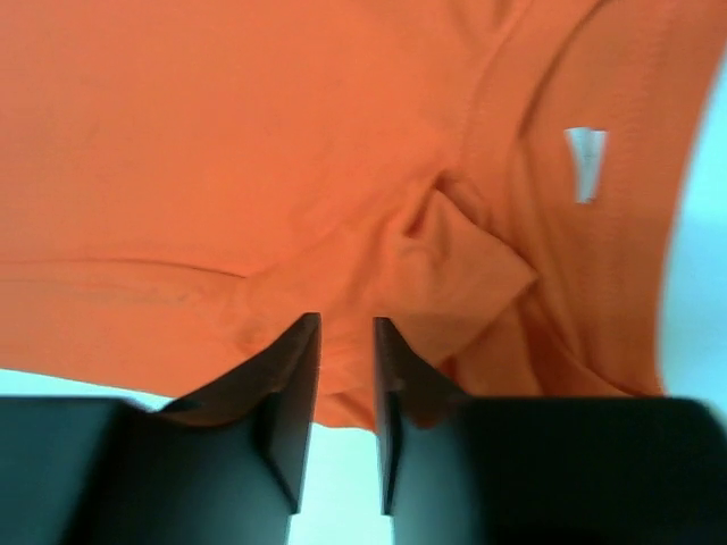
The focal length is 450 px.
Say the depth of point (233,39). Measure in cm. Around 21.8cm
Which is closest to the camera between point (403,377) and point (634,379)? Point (403,377)
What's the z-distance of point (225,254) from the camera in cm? Around 25.3cm
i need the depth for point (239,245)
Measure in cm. Around 24.8cm
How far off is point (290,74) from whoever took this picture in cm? Around 21.1cm
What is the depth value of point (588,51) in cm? Around 16.4cm
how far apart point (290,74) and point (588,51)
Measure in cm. Around 12.9cm
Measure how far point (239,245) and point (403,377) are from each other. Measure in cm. Around 17.8cm
